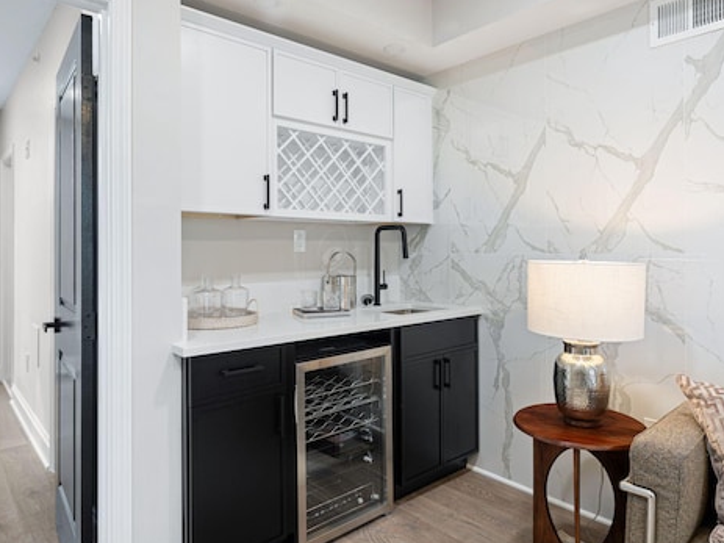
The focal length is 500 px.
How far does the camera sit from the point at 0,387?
15.8 feet

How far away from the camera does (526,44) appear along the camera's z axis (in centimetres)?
265

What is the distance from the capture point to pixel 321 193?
2.62 meters

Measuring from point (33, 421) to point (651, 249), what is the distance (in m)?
3.99

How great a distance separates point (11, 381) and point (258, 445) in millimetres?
3823

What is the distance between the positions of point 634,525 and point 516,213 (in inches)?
65.1

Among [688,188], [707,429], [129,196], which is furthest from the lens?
[688,188]

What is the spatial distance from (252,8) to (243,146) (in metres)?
0.65

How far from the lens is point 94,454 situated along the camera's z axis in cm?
176

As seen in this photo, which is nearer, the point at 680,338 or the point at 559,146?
the point at 680,338

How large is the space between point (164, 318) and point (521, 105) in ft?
6.79

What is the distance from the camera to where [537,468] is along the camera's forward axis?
188cm

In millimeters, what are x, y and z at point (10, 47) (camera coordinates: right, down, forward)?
(-2320, -1472, 3473)

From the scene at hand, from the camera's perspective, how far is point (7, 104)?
472 cm

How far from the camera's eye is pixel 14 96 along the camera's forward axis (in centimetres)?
426

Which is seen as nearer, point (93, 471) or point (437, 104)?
point (93, 471)

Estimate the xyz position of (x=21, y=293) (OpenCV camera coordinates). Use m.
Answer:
(-2.66, 0.18, 4.01)

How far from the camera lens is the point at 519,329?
267cm

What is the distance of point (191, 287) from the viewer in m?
2.46

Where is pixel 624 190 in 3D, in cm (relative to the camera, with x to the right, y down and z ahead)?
(120, -37, 226)

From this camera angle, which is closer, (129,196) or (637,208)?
(129,196)

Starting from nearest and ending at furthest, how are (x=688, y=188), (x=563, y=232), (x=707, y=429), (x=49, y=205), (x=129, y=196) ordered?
1. (x=707, y=429)
2. (x=129, y=196)
3. (x=688, y=188)
4. (x=563, y=232)
5. (x=49, y=205)

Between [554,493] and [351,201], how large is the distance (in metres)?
1.89
